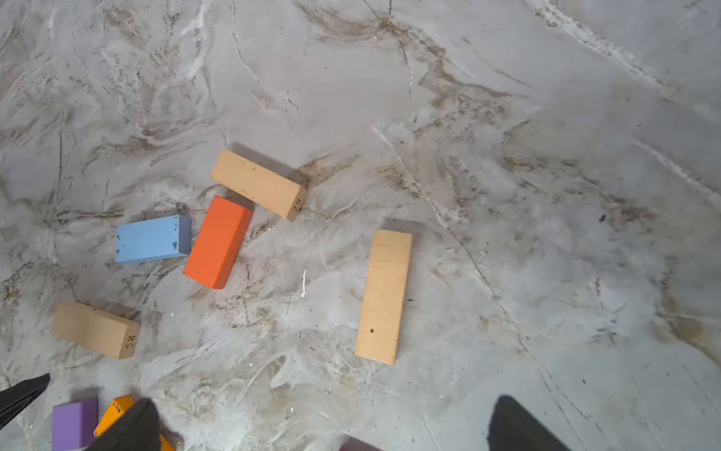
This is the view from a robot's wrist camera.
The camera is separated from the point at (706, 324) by 21.0 centimetres.
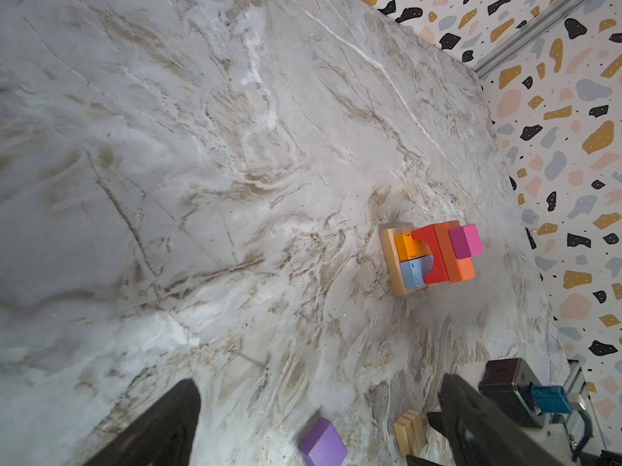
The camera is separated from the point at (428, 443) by 28.0 centimetres.
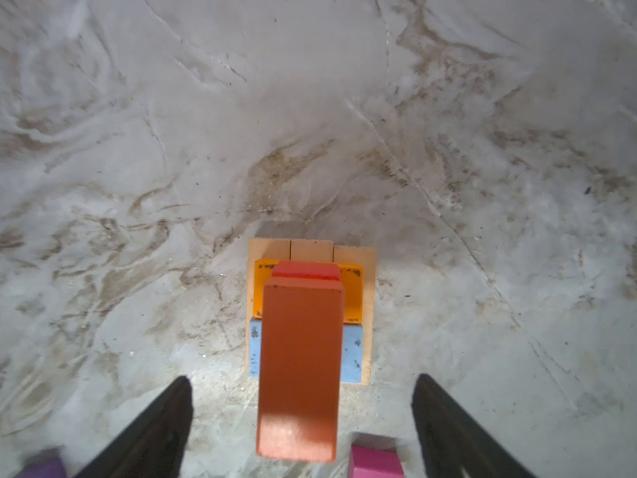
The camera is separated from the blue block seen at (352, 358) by 14.2 centimetres.
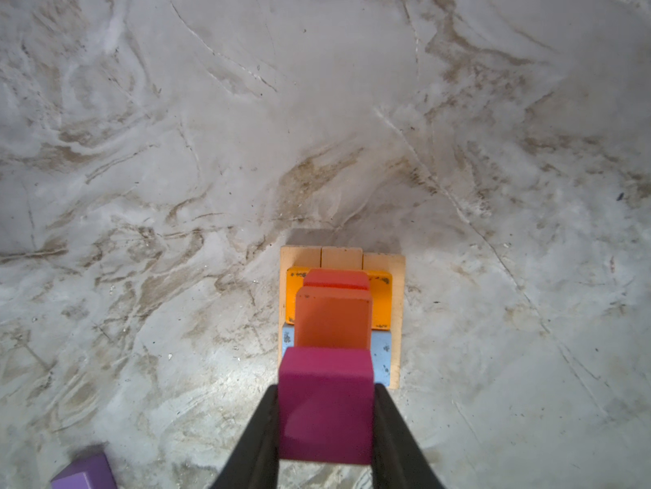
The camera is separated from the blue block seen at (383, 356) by 14.9 centimetres.
